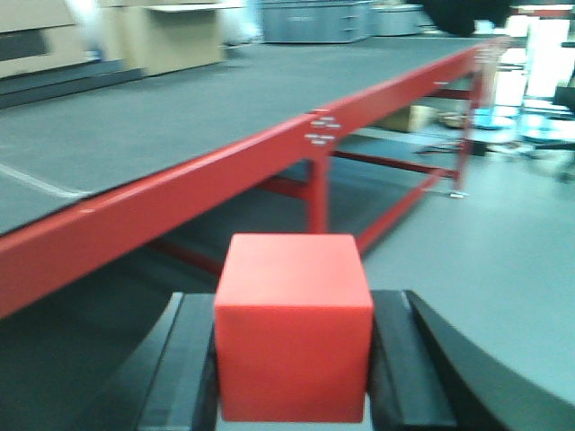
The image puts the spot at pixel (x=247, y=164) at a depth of 0.948 metres.
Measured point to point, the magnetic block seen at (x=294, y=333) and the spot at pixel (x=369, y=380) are 0.023 metres apart.
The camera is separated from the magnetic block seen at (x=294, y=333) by 0.097 metres.
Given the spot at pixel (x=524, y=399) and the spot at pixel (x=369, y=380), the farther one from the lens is the spot at pixel (x=369, y=380).
